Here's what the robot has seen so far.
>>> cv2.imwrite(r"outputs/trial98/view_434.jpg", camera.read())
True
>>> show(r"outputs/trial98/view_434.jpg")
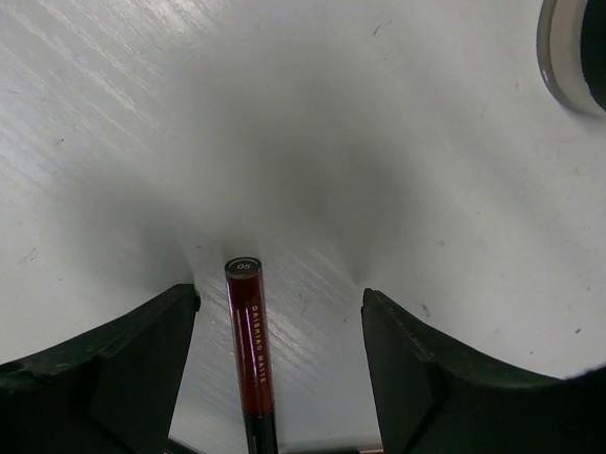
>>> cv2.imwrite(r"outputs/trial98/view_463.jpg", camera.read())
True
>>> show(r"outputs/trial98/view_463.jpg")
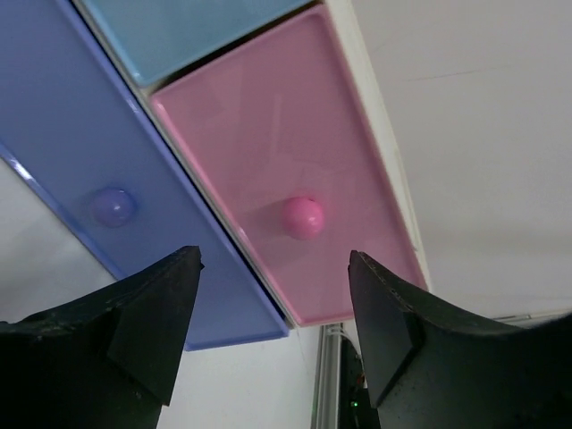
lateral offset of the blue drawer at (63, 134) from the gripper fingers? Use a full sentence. The lateral shift required before the jaws line up with the blue drawer at (63, 134) is 0.091 m left.
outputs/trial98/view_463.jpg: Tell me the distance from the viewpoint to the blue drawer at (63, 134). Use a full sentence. In camera coordinates, the blue drawer at (63, 134) has a depth of 0.151 m.
